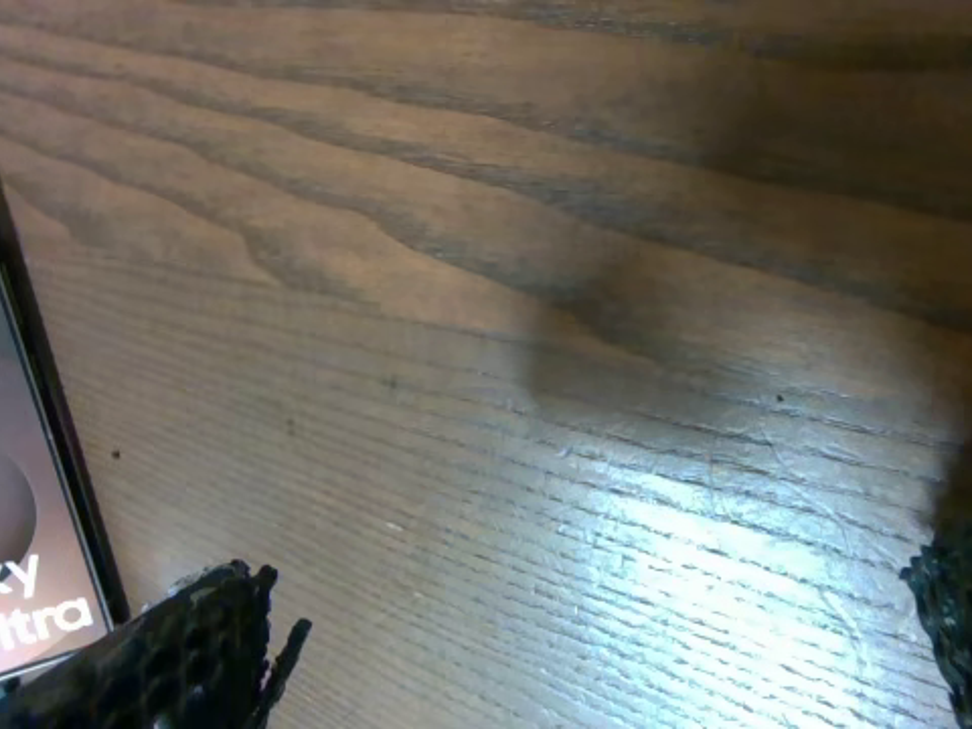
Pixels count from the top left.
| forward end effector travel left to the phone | 10 cm. |
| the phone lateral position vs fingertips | Left: 18 cm. |
